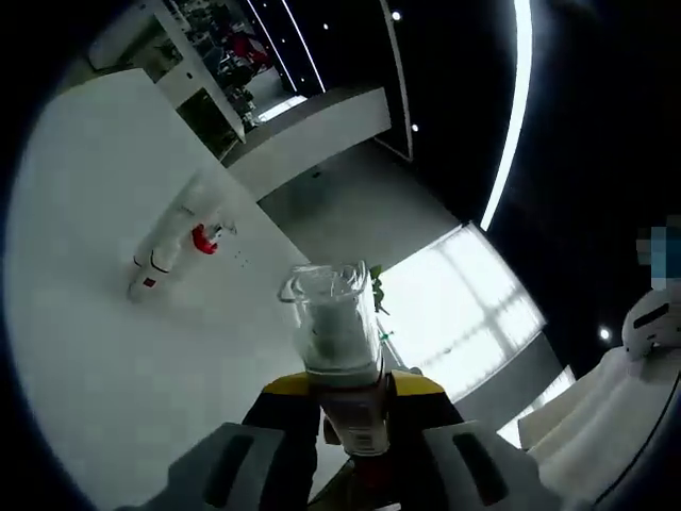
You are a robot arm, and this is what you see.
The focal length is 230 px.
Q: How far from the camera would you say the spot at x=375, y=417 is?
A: 88 mm.
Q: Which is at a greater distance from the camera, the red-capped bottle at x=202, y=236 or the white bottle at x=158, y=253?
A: The red-capped bottle.
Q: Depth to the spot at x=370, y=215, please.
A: 2963 mm.
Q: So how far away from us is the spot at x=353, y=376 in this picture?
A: 84 mm.
